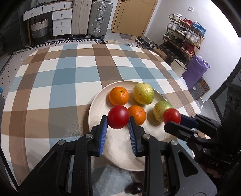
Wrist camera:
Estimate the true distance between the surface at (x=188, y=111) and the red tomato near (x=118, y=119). Best guess: 35.0 cm.
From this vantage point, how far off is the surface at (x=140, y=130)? Somewhere near 9.1 cm.
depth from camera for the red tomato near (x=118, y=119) 11.3 cm, roughly.
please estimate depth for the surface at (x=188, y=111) About 30.2 cm from the camera.
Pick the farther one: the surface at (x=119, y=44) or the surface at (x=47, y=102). I'd go with the surface at (x=119, y=44).
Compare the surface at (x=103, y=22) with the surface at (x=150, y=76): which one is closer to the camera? The surface at (x=150, y=76), by the look of it.
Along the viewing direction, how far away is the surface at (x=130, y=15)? 186.0 cm or so.
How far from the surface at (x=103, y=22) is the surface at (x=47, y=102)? My estimate is 178.1 cm.
